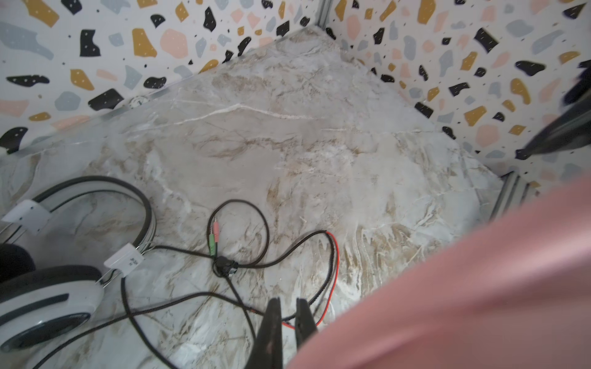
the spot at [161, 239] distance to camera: 0.342 metres
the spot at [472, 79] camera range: 0.542 metres
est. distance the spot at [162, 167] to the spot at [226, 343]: 0.304 metres
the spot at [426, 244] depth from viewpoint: 0.438 metres
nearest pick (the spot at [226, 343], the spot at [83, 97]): The spot at [226, 343]
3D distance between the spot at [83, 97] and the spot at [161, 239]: 0.301 metres
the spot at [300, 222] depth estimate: 0.399 metres
